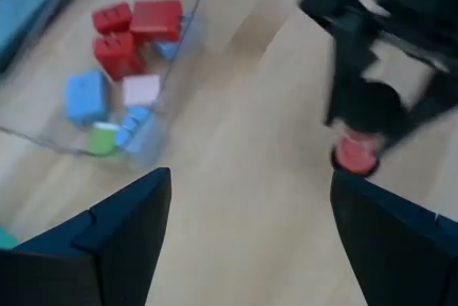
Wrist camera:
Prompt: fingertips to the red block at (114, 48) under 28 in?
A: Yes
B: No
Response: A

Prompt: how far ahead of the gripper tips is the red plug at (157, 15) along its axis
A: 12.8 in
B: 8.1 in
Response: A

Prompt: vertical offset, wrist-cam image, gripper line to the red plug at (157, 15)
A: 1.5 in down
B: 1.5 in up
Response: B

Prompt: Need the left-right offset of the red plug at (157, 15) wrt the fingertips.
A: 3.3 in to the right
B: 3.3 in to the left
Response: B

